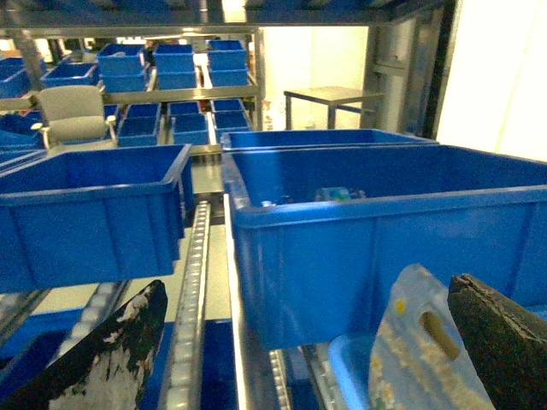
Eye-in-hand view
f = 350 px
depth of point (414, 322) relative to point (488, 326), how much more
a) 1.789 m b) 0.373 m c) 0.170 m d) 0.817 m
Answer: c)
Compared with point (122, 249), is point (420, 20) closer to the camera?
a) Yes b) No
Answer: b)
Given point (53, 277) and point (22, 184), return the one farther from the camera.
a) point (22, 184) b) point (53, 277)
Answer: a)
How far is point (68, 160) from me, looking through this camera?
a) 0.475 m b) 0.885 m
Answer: b)
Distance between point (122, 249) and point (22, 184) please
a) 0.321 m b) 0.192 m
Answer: a)
